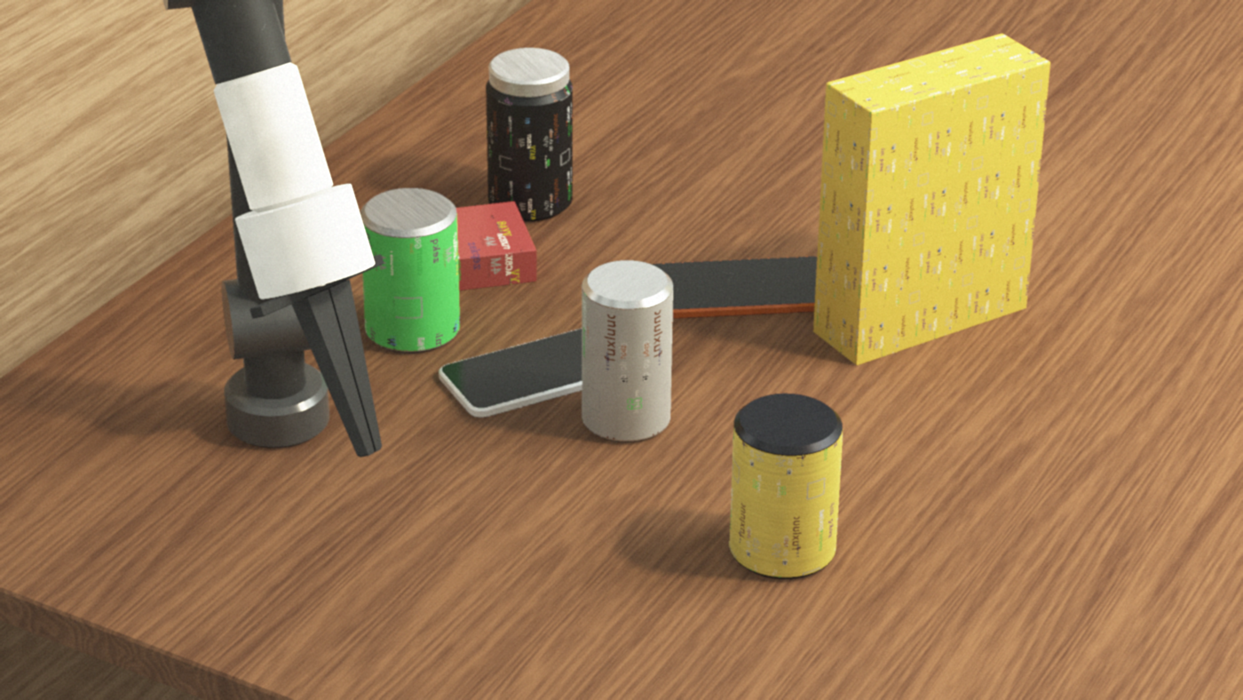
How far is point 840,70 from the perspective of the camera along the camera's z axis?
2.599 metres

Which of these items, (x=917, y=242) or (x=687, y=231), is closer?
(x=917, y=242)

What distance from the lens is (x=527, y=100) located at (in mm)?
2288

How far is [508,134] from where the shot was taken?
2.305 metres

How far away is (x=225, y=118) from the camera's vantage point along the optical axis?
5.148 ft

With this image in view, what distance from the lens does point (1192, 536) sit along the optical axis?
1.973 meters

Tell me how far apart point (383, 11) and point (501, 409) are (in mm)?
705

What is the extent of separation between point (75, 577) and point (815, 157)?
0.828 m

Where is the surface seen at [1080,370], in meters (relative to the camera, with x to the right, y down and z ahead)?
(0.354, 0.016, 2.157)

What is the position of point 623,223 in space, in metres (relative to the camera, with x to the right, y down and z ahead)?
(0.002, -0.106, 2.349)

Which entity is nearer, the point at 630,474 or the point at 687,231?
the point at 630,474

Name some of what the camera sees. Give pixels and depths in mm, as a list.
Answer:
- can [411, 270]: 2128 mm

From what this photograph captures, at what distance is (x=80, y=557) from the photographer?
1.941 meters

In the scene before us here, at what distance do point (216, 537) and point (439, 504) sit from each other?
0.527 feet

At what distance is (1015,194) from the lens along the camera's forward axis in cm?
216.7

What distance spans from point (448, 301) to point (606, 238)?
0.214 meters

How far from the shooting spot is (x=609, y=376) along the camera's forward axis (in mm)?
2035
